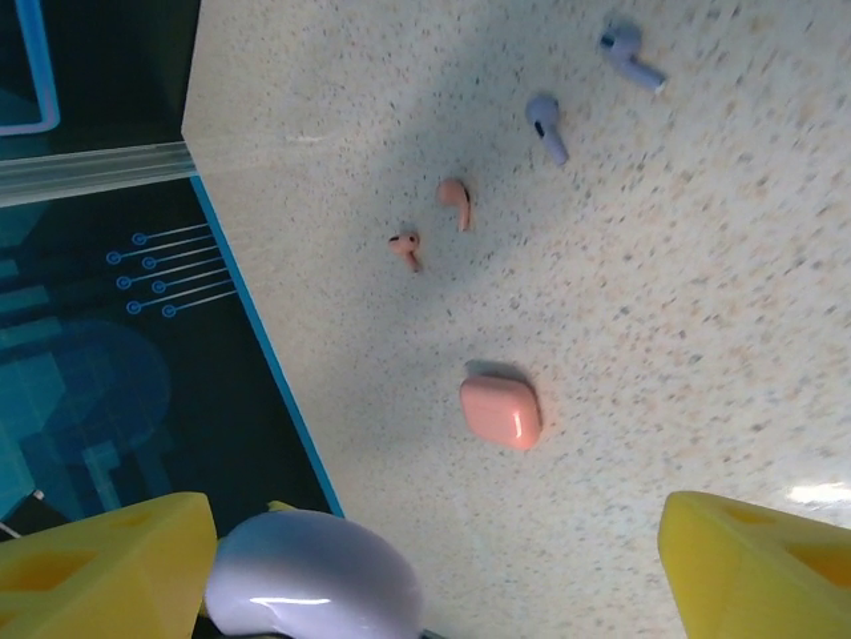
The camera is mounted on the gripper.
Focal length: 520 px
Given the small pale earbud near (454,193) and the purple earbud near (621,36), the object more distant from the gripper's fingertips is the small pale earbud.
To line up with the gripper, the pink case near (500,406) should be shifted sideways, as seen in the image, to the left.
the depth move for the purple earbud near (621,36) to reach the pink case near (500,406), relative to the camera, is farther
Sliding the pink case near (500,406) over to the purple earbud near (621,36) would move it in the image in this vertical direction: up.
